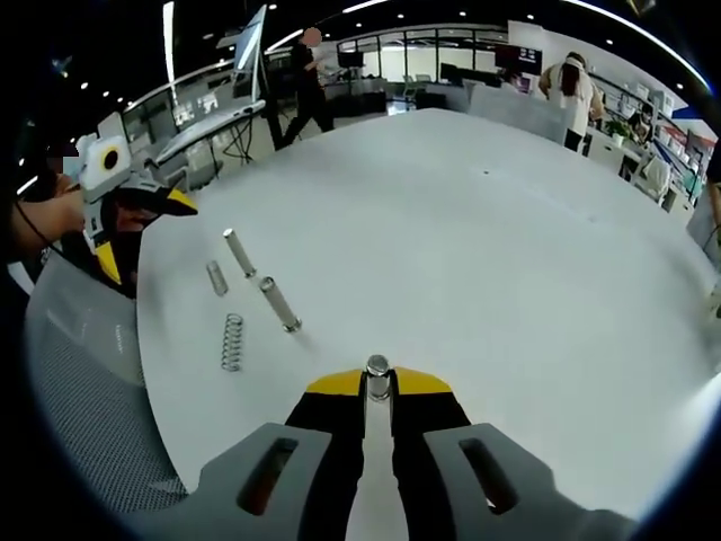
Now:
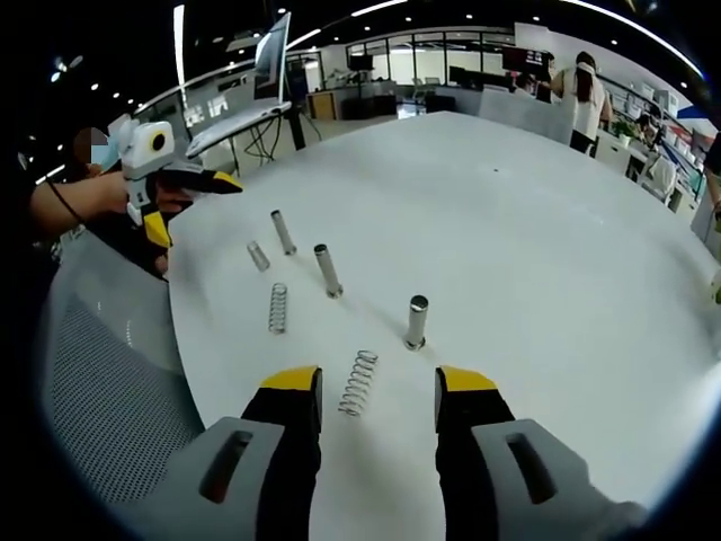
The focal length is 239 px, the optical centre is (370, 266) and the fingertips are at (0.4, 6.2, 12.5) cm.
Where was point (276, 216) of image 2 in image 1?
[232, 239]
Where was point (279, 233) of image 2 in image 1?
[236, 256]
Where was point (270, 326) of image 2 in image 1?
[223, 364]
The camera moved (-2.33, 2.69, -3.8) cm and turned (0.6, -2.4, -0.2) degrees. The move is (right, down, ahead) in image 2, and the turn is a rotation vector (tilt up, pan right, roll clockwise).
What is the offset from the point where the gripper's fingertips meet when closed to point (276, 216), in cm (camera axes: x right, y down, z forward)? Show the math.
In image 1: (232, 239)
Lens distortion: too large to triangulate
Depth by eye ≈ 24.6 cm
Right of the camera ≈ -10.4 cm
Down from the camera ≈ -5.4 cm
Offset = (right, down, depth) - fingertips = (-10.4, -5.4, 24.6) - (0.4, 6.2, 12.5) = (-10.8, -11.6, 12.1) cm
Between the fingers? no
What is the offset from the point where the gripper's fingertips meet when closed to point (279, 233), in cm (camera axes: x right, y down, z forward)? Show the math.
In image 1: (236, 256)
Lens distortion: too large to triangulate
Depth by eye ≈ 26.0 cm
Right of the camera ≈ -10.4 cm
Down from the camera ≈ -3.7 cm
Offset = (right, down, depth) - fingertips = (-10.4, -3.7, 26.0) - (0.4, 6.2, 12.5) = (-10.8, -9.9, 13.5) cm
Between the fingers? no
